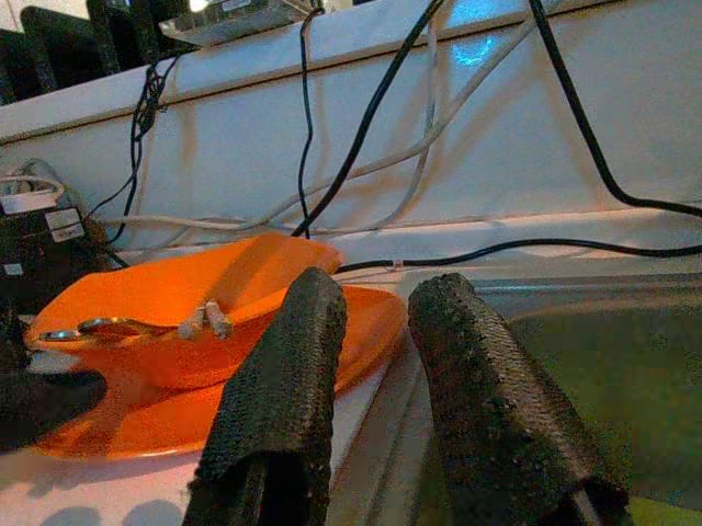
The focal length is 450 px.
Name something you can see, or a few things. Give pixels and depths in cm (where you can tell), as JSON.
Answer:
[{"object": "bowl", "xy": [165, 294]}, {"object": "orange plate", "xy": [370, 319], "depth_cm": 28.7}]

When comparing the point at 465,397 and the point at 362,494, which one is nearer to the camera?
the point at 465,397

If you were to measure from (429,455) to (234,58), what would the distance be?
37.2cm

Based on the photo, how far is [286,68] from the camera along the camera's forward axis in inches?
15.45

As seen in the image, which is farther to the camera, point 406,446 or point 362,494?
point 406,446

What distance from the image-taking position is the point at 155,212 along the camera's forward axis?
50.8 centimetres

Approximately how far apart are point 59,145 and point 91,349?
451mm

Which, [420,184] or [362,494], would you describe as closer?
[362,494]

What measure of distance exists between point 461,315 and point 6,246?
0.53m

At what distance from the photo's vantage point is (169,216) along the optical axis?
0.50 m

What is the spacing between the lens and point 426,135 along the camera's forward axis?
1.074ft

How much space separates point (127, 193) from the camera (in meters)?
0.52

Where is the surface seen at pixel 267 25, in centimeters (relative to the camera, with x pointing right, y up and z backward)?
(-7.4, 20.0, -37.9)

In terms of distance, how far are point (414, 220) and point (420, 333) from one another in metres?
0.33

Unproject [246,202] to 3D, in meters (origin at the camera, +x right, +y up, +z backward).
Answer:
(-0.111, 0.057, -0.458)

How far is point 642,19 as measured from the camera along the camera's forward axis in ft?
0.99

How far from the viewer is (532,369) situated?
0.221 feet

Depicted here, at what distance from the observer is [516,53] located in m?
0.33
